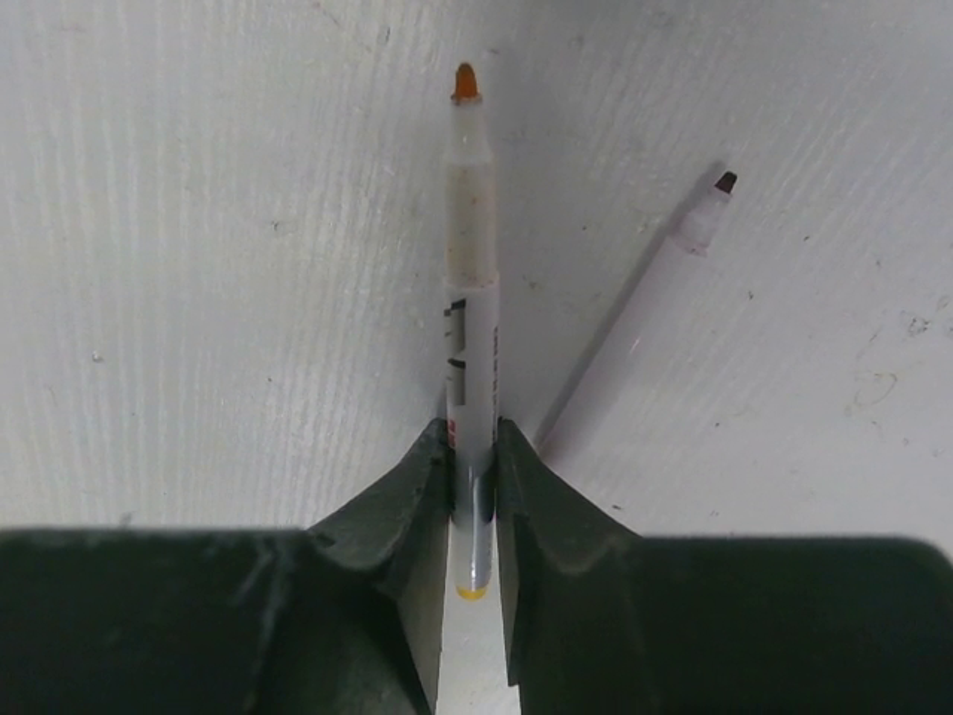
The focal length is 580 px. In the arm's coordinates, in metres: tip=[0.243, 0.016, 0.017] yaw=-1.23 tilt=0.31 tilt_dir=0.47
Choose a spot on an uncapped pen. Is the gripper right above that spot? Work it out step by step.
Uncapped pen: at (474, 313)
Going straight down, the gripper lands at: (473, 430)
Gap right in the image ~ 0.001 m
Gap up in the image ~ 0.041 m
Image right, in the arm's axes = (cos(yaw), sin(yaw)) = (cos(-1.23), sin(-1.23)) = (0.334, -0.942)
Image up, in the arm's axes = (-sin(yaw), cos(yaw)) = (0.942, 0.334)
Move = gap right * image right + gap up * image up = 0.001 * (0.334, -0.942) + 0.041 * (0.942, 0.334) = (0.039, 0.013) m
Goal = tip + move = (0.243, 0.016) + (0.039, 0.013) = (0.282, 0.029) m
Distance to move = sqrt(0.039**2 + 0.013**2) = 0.041 m
Lined up (within 0.02 m)? 0.041 >= 0.02, so no
